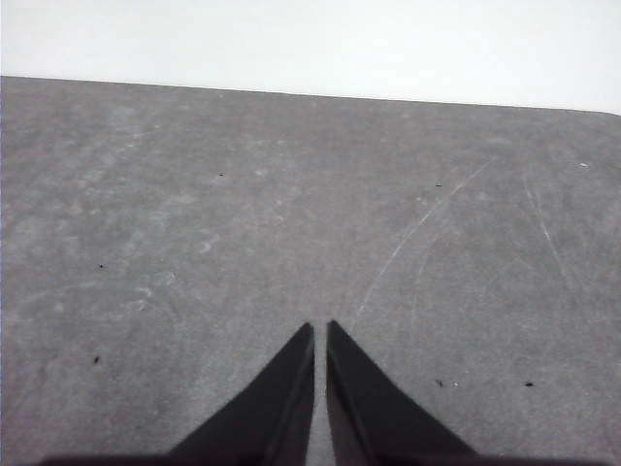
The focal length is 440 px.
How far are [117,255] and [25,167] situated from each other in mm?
190

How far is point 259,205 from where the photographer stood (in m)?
0.402

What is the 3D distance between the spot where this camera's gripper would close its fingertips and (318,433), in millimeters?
122

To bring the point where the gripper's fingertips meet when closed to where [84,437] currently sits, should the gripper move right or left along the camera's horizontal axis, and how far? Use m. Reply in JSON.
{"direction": "left", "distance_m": 0.113}

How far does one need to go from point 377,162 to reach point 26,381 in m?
0.379

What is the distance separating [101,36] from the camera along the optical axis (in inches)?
24.91

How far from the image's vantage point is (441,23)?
24.48 inches

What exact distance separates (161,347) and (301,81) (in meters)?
0.513

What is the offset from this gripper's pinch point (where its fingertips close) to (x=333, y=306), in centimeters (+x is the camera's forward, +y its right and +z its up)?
(17.4, 0.9, -2.1)

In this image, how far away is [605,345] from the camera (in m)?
0.286

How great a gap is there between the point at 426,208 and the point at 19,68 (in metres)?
0.643

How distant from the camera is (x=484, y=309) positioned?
0.305m

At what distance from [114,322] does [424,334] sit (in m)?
0.195

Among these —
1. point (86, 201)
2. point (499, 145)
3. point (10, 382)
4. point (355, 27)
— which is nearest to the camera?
point (10, 382)

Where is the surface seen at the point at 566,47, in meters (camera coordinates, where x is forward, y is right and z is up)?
(0.638, 0.360, 0.269)

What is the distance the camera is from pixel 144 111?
58.0 cm

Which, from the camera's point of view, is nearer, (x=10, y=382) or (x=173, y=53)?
(x=10, y=382)

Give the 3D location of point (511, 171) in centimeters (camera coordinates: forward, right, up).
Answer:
(50.0, 22.0, 6.9)

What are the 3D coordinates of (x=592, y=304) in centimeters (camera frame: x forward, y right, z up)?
(31.8, 19.8, -5.3)

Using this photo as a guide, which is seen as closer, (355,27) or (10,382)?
(10,382)

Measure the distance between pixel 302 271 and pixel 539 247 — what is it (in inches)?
8.13

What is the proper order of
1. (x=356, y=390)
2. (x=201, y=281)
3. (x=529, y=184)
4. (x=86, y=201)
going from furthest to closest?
(x=529, y=184) → (x=86, y=201) → (x=201, y=281) → (x=356, y=390)

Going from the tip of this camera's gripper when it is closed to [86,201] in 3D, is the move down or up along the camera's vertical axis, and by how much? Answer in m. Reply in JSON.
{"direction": "up", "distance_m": 0.056}

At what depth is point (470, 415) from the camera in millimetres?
236

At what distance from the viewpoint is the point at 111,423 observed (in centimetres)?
21.8

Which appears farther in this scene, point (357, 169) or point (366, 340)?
point (357, 169)

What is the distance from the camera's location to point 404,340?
0.277 m
